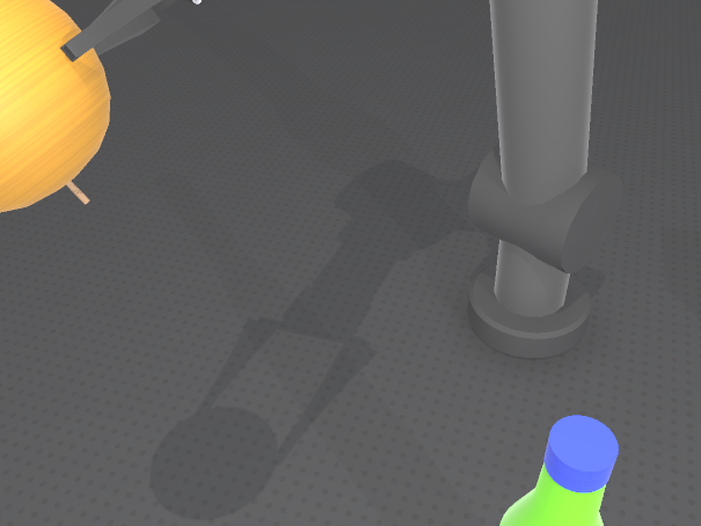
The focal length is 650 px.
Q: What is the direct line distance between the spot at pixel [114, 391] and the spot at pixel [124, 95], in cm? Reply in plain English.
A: A straight line from the spot at pixel [114, 391] to the spot at pixel [124, 95] would be 68.5 cm long.
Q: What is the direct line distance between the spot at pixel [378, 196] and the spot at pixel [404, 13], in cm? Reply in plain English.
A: A straight line from the spot at pixel [378, 196] to the spot at pixel [404, 13] would be 69.7 cm long.
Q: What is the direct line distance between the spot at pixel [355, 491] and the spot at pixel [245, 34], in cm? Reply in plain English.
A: A straight line from the spot at pixel [355, 491] to the spot at pixel [245, 34] would be 107.3 cm long.
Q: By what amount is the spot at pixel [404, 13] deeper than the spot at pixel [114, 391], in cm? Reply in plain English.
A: Relative to the camera, the spot at pixel [404, 13] is deeper than the spot at pixel [114, 391] by 76.5 cm.
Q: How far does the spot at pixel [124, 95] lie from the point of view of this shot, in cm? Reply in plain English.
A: The spot at pixel [124, 95] has a depth from the camera of 115.1 cm.
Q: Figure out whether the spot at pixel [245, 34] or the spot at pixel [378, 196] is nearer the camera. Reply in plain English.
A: Of the spot at pixel [378, 196] and the spot at pixel [245, 34], the shallower in depth is the spot at pixel [378, 196].
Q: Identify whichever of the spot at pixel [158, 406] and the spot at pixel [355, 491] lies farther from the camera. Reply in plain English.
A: For the spot at pixel [158, 406] versus the spot at pixel [355, 491], the deeper object is the spot at pixel [158, 406].
